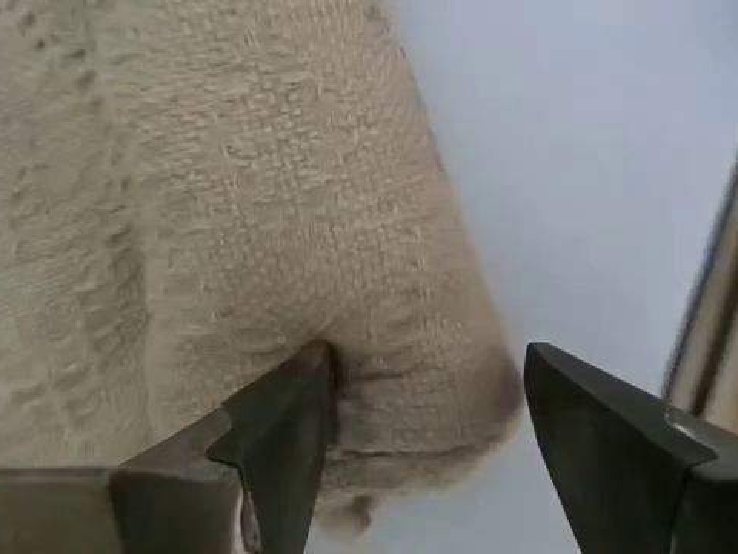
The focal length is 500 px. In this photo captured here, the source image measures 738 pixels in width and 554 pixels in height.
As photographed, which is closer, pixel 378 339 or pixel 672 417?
pixel 672 417

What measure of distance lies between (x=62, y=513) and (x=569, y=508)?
8.0cm

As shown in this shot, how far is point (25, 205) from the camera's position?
5.07 inches

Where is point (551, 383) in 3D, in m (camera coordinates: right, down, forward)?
(0.034, 0.020, 0.091)

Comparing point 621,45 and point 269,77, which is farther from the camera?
point 621,45

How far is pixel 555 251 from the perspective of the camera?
0.475 ft

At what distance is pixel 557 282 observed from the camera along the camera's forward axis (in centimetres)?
14.4

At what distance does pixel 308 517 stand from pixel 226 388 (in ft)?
0.119

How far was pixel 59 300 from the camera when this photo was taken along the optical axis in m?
0.128

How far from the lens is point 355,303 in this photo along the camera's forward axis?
0.355 feet

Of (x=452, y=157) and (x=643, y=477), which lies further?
(x=452, y=157)

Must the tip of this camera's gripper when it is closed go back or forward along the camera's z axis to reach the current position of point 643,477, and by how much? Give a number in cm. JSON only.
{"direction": "back", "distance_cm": 4.4}

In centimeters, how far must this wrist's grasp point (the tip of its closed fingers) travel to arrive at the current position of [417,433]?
1.4

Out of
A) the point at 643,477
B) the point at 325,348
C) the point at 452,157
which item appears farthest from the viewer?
the point at 452,157

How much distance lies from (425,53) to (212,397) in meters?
0.111

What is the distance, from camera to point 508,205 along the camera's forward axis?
14.5 cm

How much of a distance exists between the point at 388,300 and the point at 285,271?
24 mm

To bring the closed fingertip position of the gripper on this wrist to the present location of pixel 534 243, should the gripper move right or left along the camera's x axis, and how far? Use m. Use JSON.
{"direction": "right", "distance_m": 0.036}

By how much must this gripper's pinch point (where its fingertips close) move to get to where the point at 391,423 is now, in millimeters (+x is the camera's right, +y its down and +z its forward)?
(-8, 13, 1)

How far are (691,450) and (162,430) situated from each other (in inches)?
4.11

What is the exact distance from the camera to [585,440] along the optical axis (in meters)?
0.080

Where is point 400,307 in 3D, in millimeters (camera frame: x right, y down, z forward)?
(7, 6, 107)

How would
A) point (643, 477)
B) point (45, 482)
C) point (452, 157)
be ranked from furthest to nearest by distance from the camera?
point (452, 157) > point (643, 477) > point (45, 482)

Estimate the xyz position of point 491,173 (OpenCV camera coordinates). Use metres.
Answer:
(0.036, -0.030, 0.145)

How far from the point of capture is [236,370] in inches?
4.47

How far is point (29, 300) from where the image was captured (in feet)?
0.418

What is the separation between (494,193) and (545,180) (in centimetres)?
1.6
